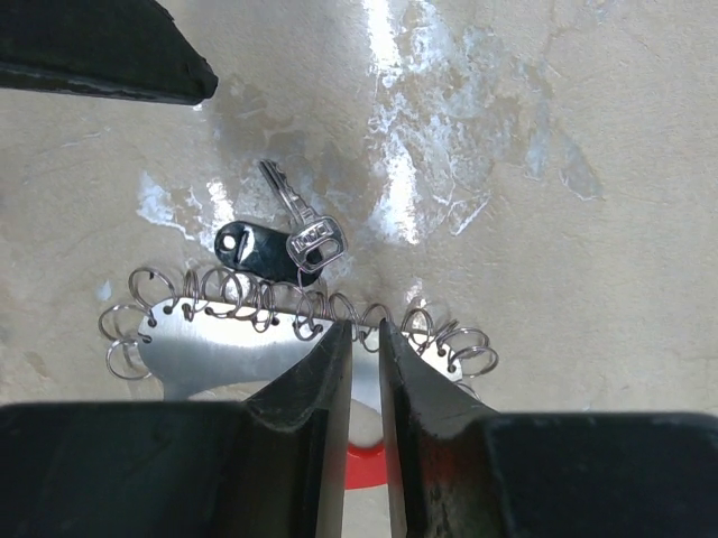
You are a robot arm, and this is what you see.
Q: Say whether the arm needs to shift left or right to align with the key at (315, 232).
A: left
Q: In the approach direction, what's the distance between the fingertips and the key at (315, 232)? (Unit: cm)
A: 5.9 centimeters
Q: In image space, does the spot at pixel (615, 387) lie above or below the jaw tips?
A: below
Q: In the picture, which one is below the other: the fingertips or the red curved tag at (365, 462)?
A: the red curved tag at (365, 462)
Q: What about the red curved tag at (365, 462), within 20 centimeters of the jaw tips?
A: yes
